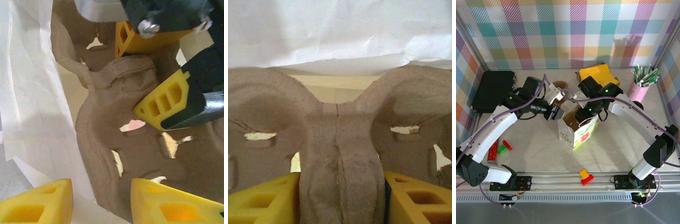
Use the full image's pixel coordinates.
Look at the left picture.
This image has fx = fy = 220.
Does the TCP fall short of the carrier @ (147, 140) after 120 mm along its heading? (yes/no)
no
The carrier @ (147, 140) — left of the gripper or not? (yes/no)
no
